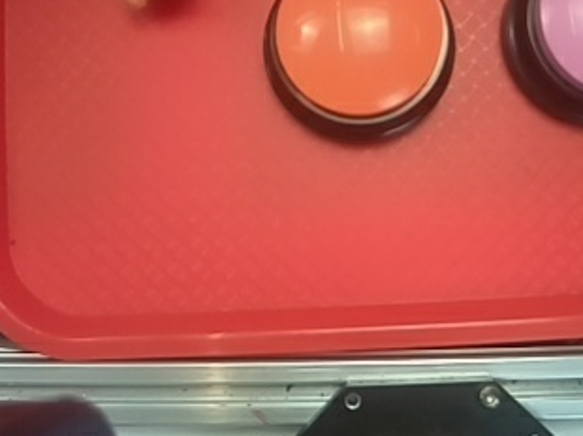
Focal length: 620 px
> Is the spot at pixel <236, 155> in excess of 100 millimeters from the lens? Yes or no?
yes
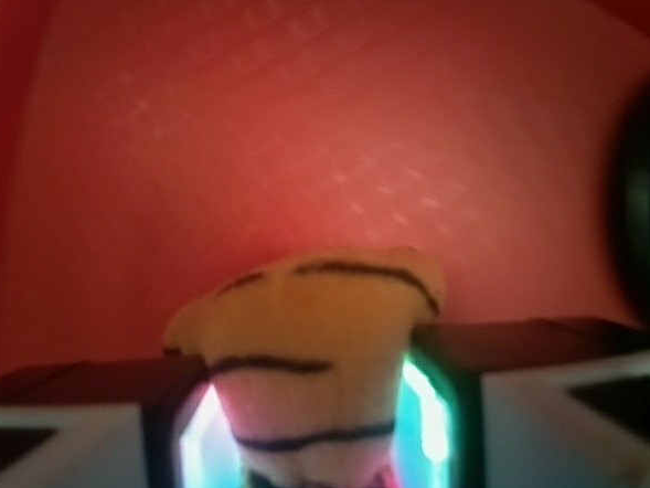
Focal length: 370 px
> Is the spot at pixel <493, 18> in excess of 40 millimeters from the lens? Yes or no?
yes
